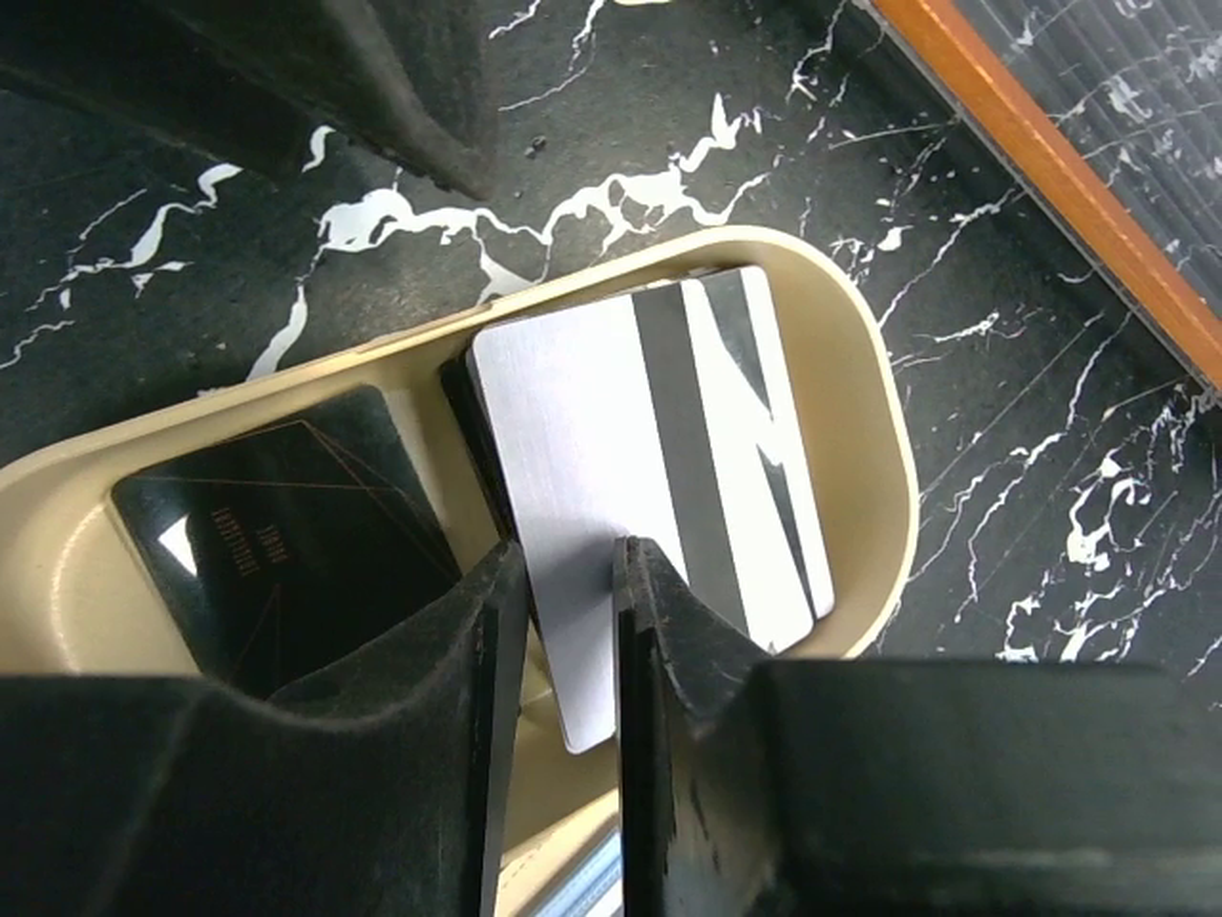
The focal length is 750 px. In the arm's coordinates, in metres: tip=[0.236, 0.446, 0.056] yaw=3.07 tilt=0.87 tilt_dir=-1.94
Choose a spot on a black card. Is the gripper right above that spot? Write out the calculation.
Black card: pixel (291, 539)
Going straight down, the gripper lands at: (571, 549)
Gap right in the picture ≈ -0.052 m
Gap up in the picture ≈ 0.001 m
Picture right, in the arm's axes = (cos(yaw), sin(yaw)) = (cos(3.07), sin(3.07)) = (-0.997, 0.072)
Picture up, in the arm's axes = (-sin(yaw), cos(yaw)) = (-0.072, -0.997)
Move = gap right × picture right + gap up × picture up = -0.052 × (-0.997, 0.072) + 0.001 × (-0.072, -0.997) = (0.052, -0.005) m
Target = tip + move = (0.236, 0.446) + (0.052, -0.005) = (0.288, 0.441) m
Distance to move = √(0.052² + (-0.005)²) = 0.052 m
Lined up (within 0.02 m)? 0.052 ≥ 0.02, so no
